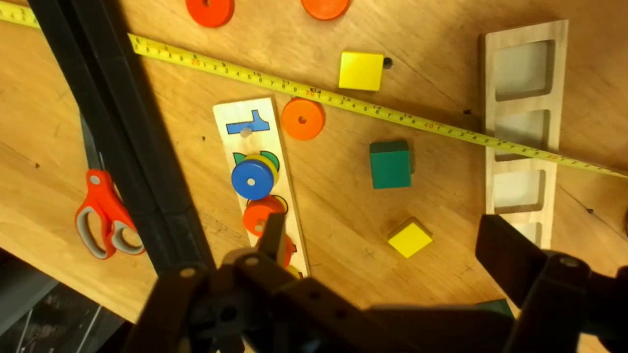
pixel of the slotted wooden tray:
[522, 108]
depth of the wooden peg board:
307 mm
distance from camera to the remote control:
not in this picture
